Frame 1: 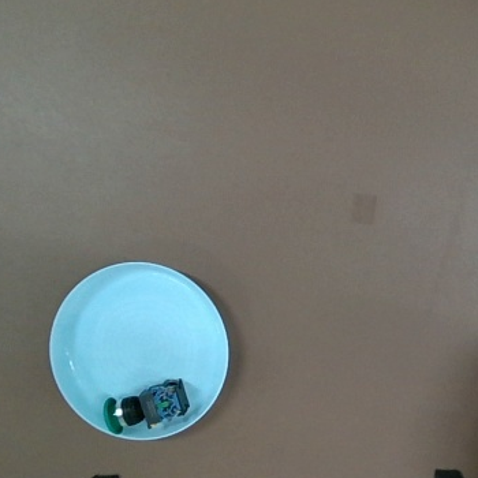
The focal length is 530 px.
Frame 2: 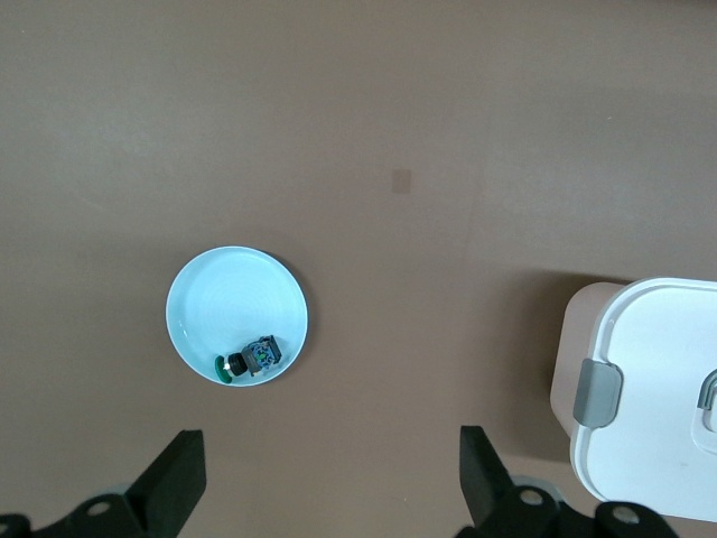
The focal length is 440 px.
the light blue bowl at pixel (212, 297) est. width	18.5 centimetres
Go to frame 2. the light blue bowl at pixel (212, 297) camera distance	57.4 centimetres
